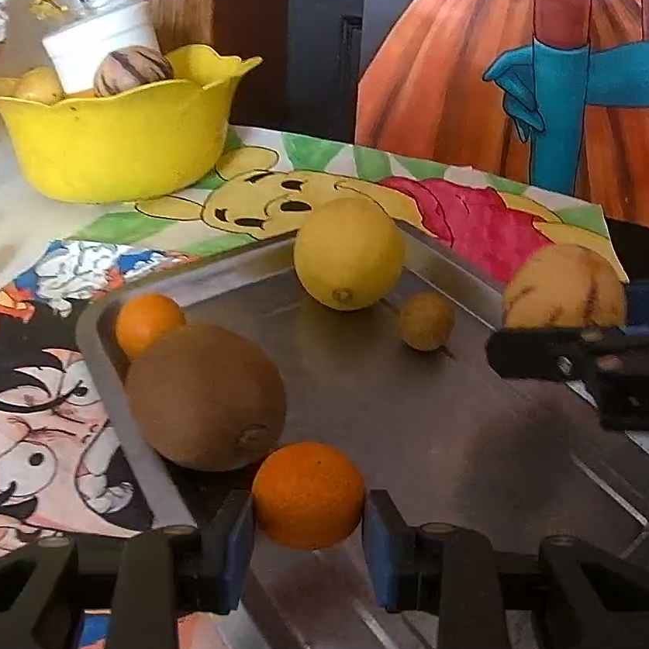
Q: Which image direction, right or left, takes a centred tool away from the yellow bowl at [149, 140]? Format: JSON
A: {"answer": "right"}
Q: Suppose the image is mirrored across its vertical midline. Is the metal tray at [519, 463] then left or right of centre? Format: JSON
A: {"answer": "left"}
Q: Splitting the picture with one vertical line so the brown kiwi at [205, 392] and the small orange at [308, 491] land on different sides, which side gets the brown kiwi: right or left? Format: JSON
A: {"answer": "left"}
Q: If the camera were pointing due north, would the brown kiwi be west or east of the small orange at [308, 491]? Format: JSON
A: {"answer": "west"}
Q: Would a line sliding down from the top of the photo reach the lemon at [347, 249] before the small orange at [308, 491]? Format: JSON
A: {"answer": "yes"}
